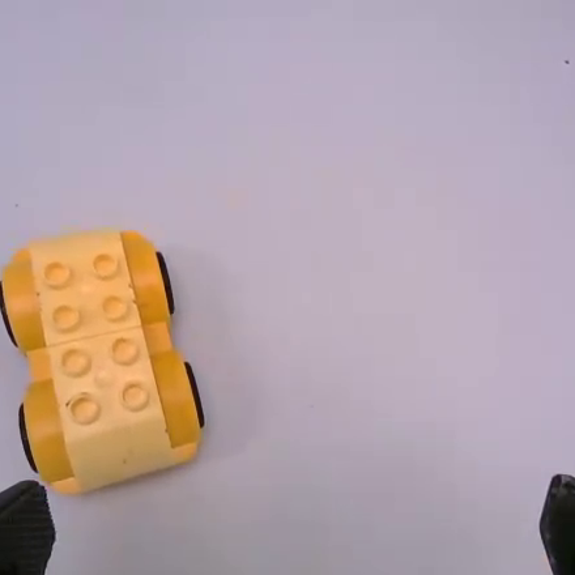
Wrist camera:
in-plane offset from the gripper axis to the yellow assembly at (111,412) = Left 6.0 cm, then down 2.7 cm.
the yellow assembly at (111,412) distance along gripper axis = 6.6 cm.
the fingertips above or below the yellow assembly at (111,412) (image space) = Below.
